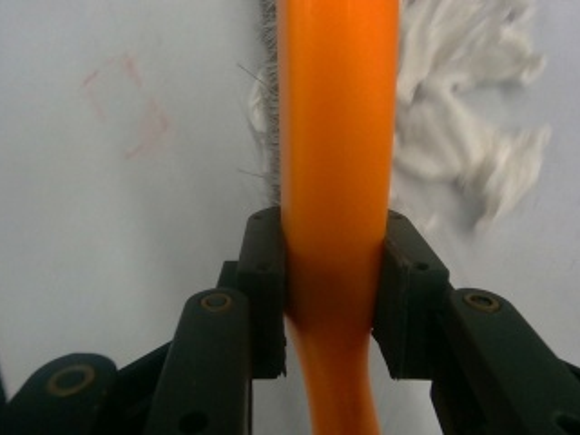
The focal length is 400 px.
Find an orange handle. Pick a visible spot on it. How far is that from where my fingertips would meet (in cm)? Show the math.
Where the fingertips would meet: at (320, 240), depth ≈ 11.2 cm
Orange handle: at (336, 33), depth ≈ 7.3 cm
Ahead = object depth − fingertip depth = 7.3 − 11.2 = -3.9 cm
Right of the fingertips ≈ 0.0 cm
Down from the fingertips ≈ -4.1 cm
Total distance = √(ahead² + right² + down²) = √((-3.9)² + 0.0² + (-4.1)²) = 5.7 cm
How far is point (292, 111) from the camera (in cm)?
8.0
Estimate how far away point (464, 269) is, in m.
0.145
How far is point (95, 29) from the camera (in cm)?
17.8
